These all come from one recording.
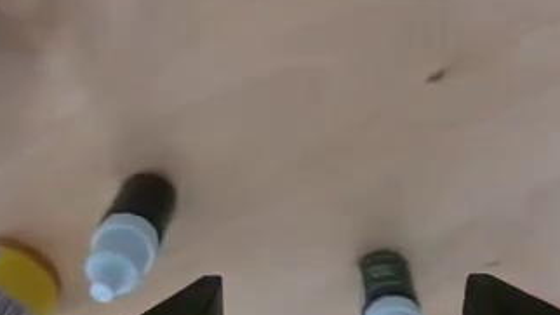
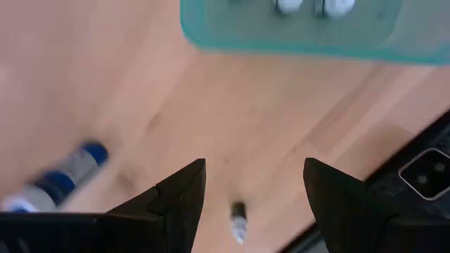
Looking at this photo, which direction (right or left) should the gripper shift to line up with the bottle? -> left
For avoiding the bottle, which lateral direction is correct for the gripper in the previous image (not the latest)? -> right
